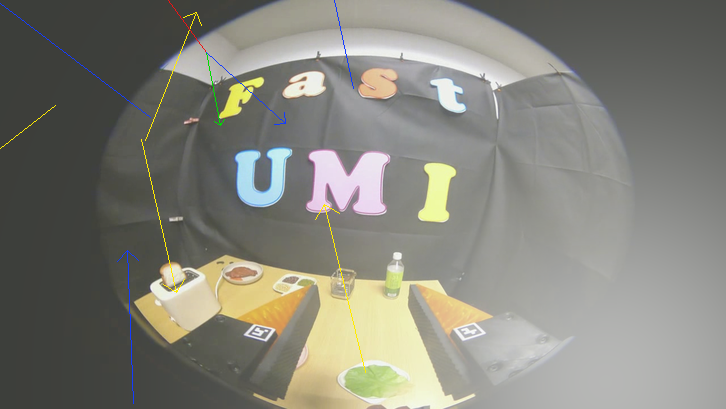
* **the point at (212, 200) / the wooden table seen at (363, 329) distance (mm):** 1044
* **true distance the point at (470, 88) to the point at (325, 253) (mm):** 1340
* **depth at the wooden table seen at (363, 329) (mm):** 425
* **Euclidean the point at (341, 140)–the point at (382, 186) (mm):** 292
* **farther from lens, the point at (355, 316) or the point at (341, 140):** point at (341, 140)
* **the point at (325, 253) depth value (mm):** 812
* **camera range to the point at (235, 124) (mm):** 718
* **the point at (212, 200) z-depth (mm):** 779
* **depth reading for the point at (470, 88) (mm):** 740
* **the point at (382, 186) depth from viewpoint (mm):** 782
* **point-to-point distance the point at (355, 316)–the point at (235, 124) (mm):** 1185
